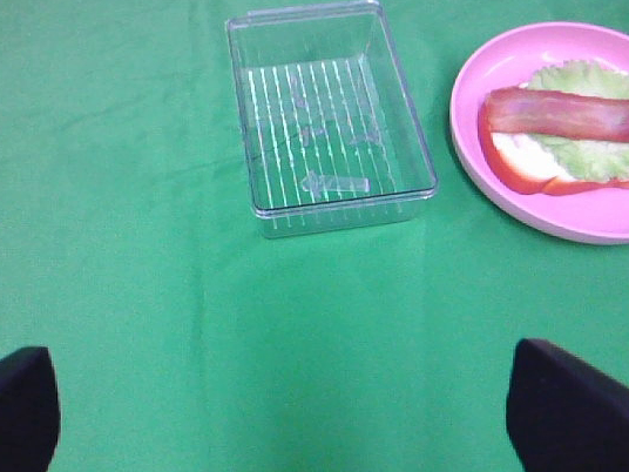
Measured sideways from the fingers, the position of the plate at 603,216 is two hundred fifty millimetres to the right.
The camera sees the plate at 603,216 at a depth of four hundred forty-six millimetres.
The forward offset of the lettuce leaf at 590,160 from the gripper's fingertips along the tool axis is three hundred thirty millimetres.
